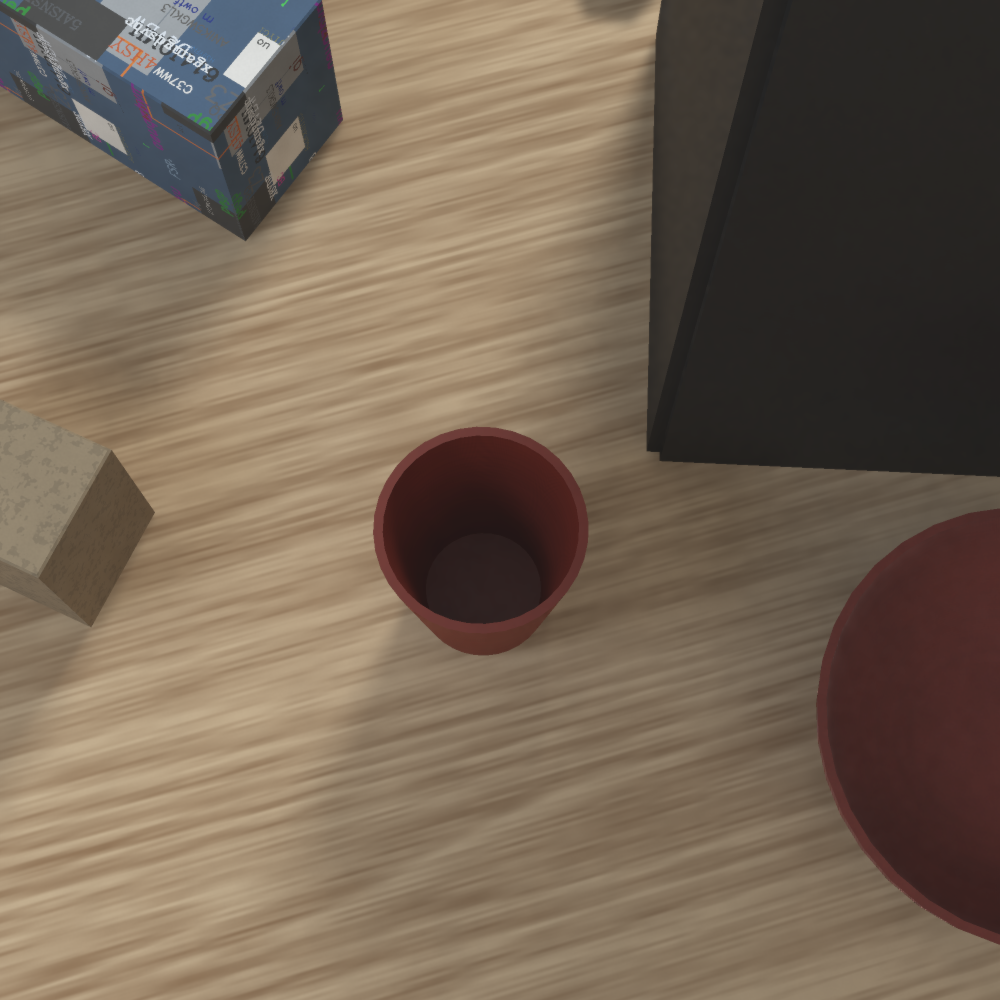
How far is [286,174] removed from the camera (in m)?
0.615

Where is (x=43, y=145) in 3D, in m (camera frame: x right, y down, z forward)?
(-0.179, -0.139, 0.631)

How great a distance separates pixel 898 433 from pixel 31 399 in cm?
31.4

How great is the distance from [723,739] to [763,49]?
28.2 cm

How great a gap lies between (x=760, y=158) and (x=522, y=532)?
214 mm

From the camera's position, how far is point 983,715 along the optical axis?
559mm

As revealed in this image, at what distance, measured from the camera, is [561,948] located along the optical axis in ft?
1.770

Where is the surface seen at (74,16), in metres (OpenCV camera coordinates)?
(-0.147, -0.167, 0.556)

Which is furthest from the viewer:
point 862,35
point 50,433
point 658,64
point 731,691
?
point 658,64

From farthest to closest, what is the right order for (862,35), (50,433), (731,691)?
(731,691)
(50,433)
(862,35)

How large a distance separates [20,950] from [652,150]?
1.224ft

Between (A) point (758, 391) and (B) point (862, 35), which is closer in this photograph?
(B) point (862, 35)

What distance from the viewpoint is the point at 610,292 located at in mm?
612

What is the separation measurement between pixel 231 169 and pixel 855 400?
23.2cm

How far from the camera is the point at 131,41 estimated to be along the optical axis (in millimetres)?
553

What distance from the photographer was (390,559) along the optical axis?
505mm

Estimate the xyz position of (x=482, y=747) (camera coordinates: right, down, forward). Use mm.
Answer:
(-6, 86, 560)

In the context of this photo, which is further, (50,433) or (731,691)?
(731,691)

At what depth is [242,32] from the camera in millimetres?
554

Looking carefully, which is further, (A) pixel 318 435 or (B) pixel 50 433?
(A) pixel 318 435

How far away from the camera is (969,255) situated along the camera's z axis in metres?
0.423

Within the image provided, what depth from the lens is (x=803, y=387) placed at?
516mm

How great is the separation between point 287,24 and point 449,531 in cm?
18.4
